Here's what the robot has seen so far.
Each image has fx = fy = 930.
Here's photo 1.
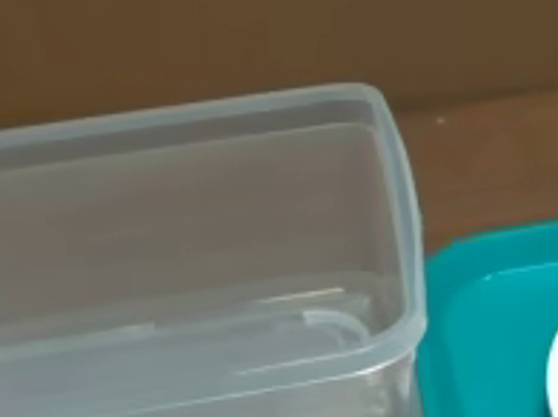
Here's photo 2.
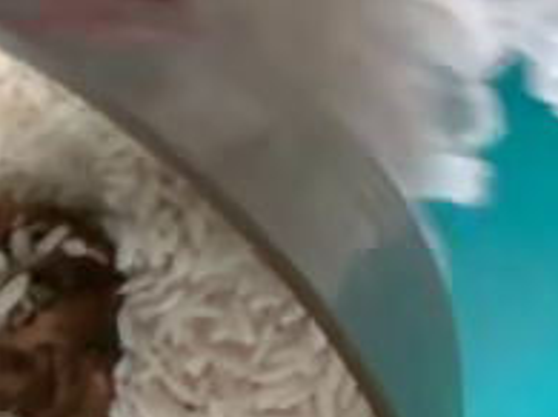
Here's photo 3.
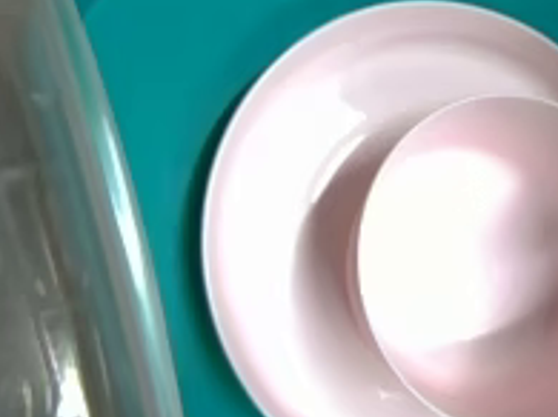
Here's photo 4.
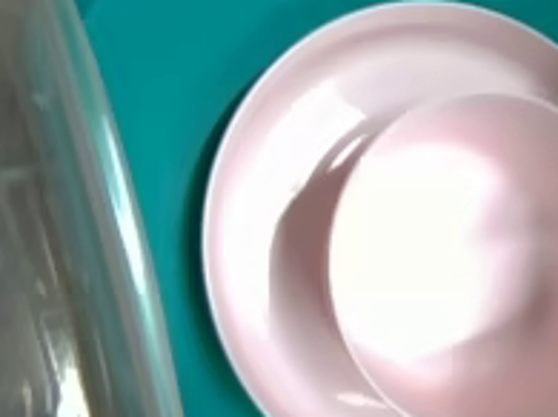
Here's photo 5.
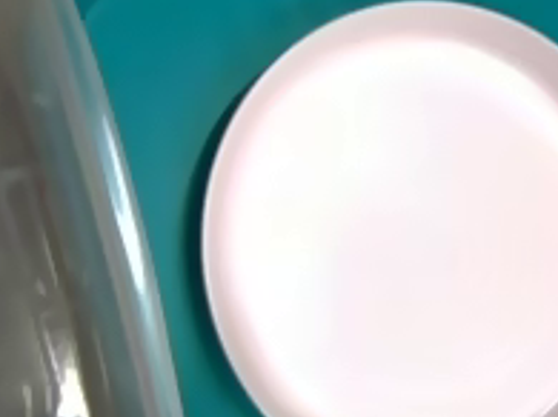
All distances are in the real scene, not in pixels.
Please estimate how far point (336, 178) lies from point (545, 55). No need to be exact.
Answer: 4 inches
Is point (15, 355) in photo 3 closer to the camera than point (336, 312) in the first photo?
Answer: yes
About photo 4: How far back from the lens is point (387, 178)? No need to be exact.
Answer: 14 inches
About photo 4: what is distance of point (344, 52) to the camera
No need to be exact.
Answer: 14 inches
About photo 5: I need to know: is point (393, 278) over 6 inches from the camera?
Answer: yes
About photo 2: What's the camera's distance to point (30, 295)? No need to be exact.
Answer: 5 inches
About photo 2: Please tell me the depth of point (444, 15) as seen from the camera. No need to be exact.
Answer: 7 inches
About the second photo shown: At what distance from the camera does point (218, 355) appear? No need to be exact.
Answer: 5 inches
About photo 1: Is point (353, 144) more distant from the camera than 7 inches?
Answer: yes
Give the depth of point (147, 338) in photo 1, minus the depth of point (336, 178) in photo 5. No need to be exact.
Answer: 3 inches
